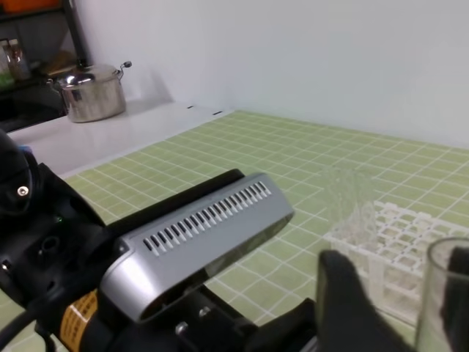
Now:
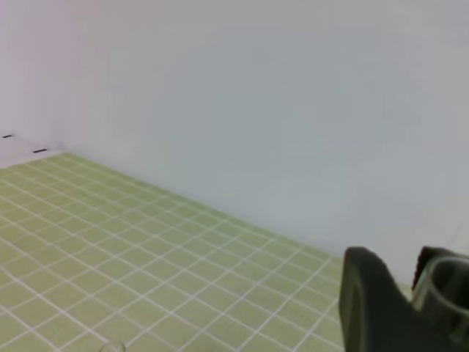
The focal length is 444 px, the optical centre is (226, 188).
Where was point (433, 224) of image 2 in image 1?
out of view
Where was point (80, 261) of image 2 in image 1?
[272, 173]
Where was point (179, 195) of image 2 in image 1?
[335, 126]
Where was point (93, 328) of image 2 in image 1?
[294, 206]
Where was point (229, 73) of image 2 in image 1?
[370, 13]
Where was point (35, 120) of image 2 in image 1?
[211, 89]
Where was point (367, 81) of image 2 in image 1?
out of view
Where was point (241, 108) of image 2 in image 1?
[384, 40]
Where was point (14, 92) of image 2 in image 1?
[192, 70]
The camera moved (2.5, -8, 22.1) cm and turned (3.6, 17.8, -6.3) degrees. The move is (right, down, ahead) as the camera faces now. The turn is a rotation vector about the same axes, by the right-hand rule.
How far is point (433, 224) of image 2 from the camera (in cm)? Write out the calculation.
Same point in image 1: out of view, so can't triangulate
Depth ≈ 58.2 cm
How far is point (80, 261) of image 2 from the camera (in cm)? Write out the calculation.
Same point in image 1: (272, 173)
Lens distortion: small
Corrected for the turn = (272, 173) rotated by (-3.6, -17.8, 6.3) degrees = (133, 199)
Disparity in y = 199 - 261 = -62 px
Pixels from centre = 199 - 188 = 11 px
Depth = (focal length · move down - pixels from centre · move ahead) / disparity = (444 · (-8) - 11 · 22.1) / (-62) = (-3552 - 243.1) / (-62) = -3795.1 / (-62) = 61.2 cm
